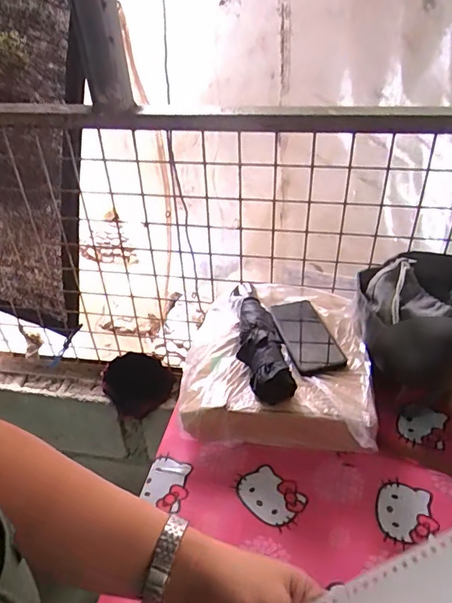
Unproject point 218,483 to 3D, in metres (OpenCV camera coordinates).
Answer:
(-0.010, 0.246, 0.602)

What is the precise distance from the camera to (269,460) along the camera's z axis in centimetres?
63.1

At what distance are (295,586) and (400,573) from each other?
8.2cm

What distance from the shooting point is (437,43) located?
1159 millimetres

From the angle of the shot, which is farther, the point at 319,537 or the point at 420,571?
the point at 319,537

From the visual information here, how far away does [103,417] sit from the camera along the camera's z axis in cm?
98.9

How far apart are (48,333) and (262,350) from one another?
565 mm

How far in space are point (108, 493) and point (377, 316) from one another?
1.505 ft

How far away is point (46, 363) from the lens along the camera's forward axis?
1.045 metres

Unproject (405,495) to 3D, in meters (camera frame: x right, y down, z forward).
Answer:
(0.234, 0.254, 0.583)

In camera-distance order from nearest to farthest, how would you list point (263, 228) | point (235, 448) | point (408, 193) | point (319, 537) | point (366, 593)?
1. point (366, 593)
2. point (319, 537)
3. point (235, 448)
4. point (263, 228)
5. point (408, 193)

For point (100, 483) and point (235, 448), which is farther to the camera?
point (235, 448)

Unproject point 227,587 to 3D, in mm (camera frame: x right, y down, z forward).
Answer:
(1, 198, 308)

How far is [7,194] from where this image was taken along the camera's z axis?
2.810ft

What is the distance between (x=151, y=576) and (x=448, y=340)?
503mm

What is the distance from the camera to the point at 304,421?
1.993 ft

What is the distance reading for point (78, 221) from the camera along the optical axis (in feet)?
2.687

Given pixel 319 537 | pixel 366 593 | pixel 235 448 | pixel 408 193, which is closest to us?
pixel 366 593

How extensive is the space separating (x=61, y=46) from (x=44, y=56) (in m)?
0.038

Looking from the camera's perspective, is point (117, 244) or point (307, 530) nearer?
point (307, 530)

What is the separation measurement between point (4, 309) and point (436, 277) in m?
0.843

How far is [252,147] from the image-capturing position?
68.1 cm

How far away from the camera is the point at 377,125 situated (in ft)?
1.988
